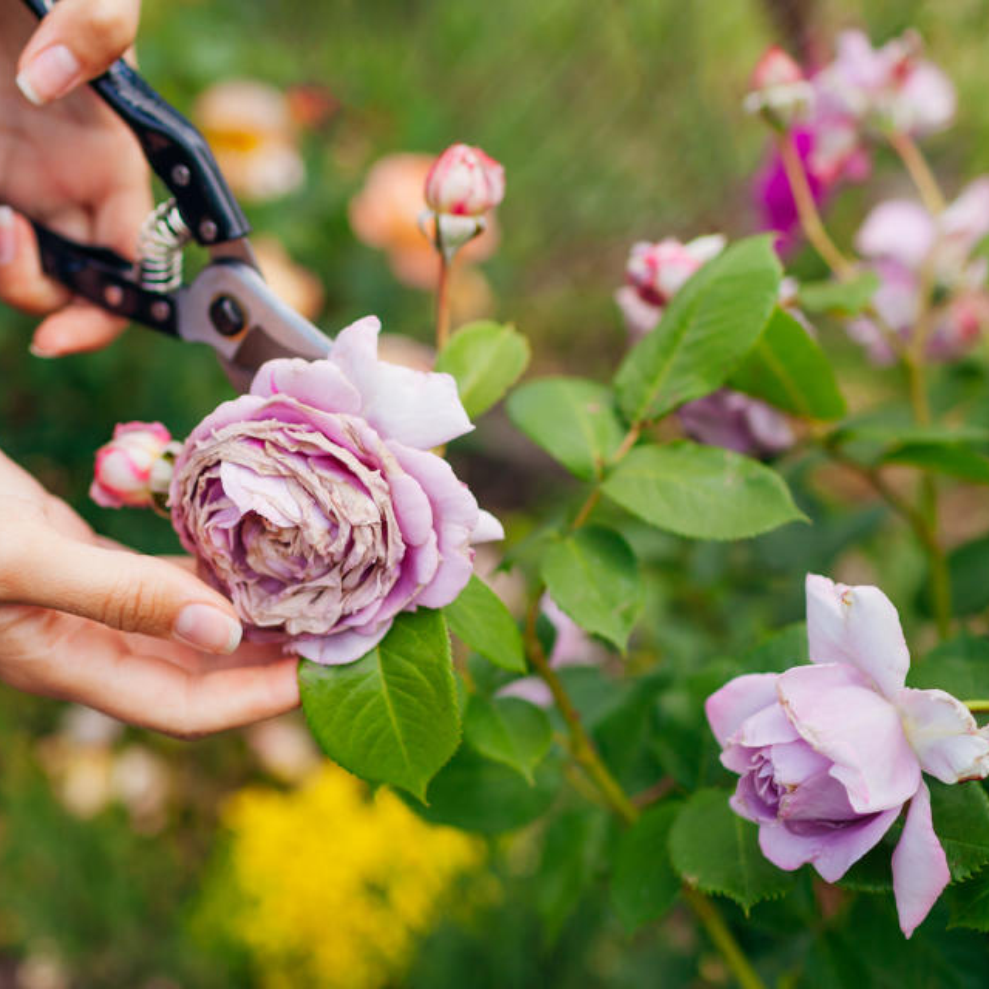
Input: How much farther from the viewer is the point at (64, 665) than the point at (345, 472)?
Output: Approx. 50 millimeters.
Input: Less than 750 millimeters between the lens and the spring on shears? (yes/no)
Output: Yes.
Input: Distance of the point at (918, 716) from the lens?
Output: Approx. 249 millimeters.
Input: How far away from the viewer does the point at (132, 676) sit?
Output: Approx. 323 millimeters.
Input: Estimate the true distance between the point at (918, 716) and the spring on shears at (161, 249).
Output: Approx. 251 millimeters.
Input: need distance the point at (132, 676) to the point at (64, 665)
Output: Approx. 19 millimeters.
